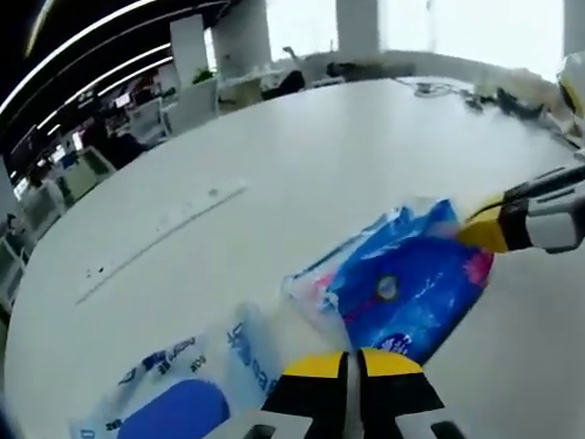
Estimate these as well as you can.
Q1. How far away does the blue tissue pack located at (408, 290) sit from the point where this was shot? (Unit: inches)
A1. 5.6

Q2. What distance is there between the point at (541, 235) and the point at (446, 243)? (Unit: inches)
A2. 3.0

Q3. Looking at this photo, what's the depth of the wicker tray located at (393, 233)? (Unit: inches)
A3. no wicker tray in view

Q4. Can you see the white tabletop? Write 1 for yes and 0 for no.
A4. 1

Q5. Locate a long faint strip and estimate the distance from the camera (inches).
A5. (161, 238), 11.1 inches

